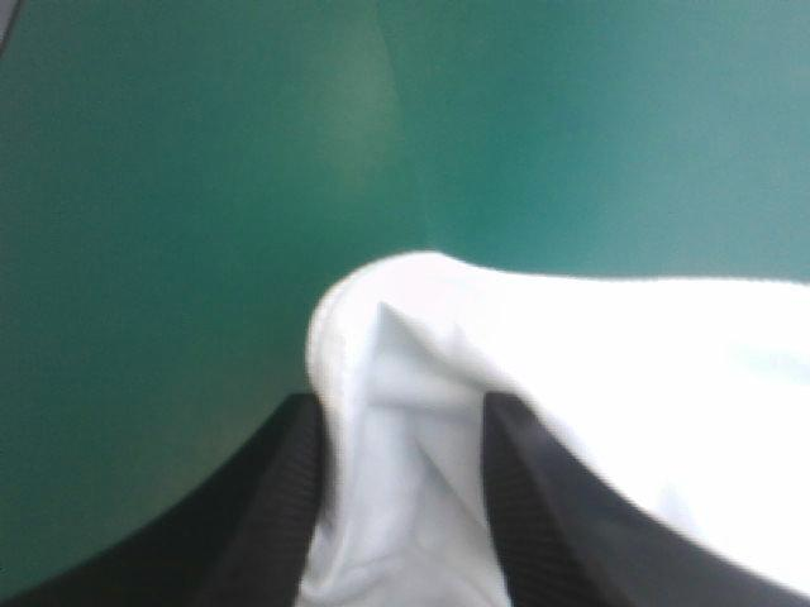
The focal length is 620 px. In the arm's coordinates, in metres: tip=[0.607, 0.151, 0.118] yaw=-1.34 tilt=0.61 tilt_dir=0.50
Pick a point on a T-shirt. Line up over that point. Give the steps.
T-shirt: at (608, 378)
Where the gripper would land: (416, 434)
Gap right in the picture ~ 0.039 m
Gap up in the picture ~ 0.010 m
Picture right, in the arm's axes = (cos(yaw), sin(yaw)) = (cos(-1.34), sin(-1.34)) = (0.229, -0.973)
Picture up, in the arm's axes = (-sin(yaw), cos(yaw)) = (0.973, 0.229)
Move = gap right * picture right + gap up * picture up = 0.039 * (0.229, -0.973) + 0.010 * (0.973, 0.229) = (0.019, -0.036) m
New position = tip + move = (0.607, 0.151) + (0.019, -0.036) = (0.626, 0.115) m
Length of the move = sqrt(0.019**2 + (-0.036)**2) = 0.041 m
Lined up before the move (within 0.02 m)? 0.041 >= 0.02, so no
